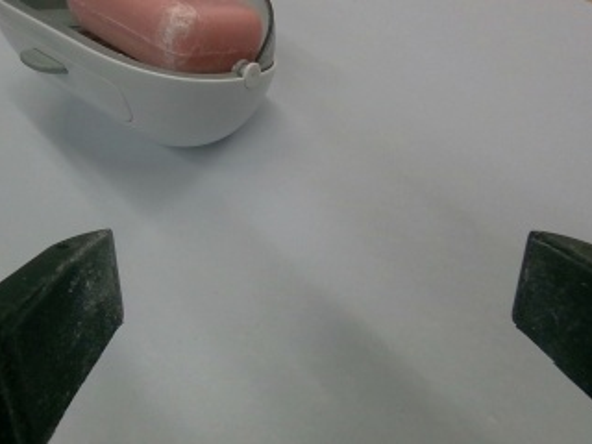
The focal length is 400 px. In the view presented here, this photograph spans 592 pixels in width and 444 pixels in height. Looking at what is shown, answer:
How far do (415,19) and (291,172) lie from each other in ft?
0.463

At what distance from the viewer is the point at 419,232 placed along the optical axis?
173 millimetres

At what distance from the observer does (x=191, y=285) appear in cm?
16.2

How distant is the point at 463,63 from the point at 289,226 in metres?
0.143

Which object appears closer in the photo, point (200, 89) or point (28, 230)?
point (200, 89)

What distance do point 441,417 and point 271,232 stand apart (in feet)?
0.307

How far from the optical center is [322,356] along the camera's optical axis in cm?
14.7

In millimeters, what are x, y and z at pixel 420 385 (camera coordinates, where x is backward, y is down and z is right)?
(-142, 57, 44)

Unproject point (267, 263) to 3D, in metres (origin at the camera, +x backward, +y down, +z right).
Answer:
(-0.166, 0.017, -0.012)

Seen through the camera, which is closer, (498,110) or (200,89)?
(200,89)

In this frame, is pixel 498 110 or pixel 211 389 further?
pixel 498 110

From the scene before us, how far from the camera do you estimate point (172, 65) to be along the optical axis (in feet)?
0.508

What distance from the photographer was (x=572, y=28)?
0.242m

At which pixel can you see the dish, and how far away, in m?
(171, 102), 0.157 m

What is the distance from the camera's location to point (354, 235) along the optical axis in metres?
0.172

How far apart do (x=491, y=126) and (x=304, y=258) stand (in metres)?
0.118

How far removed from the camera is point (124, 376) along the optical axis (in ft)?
0.472

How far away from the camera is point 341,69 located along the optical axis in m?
0.227
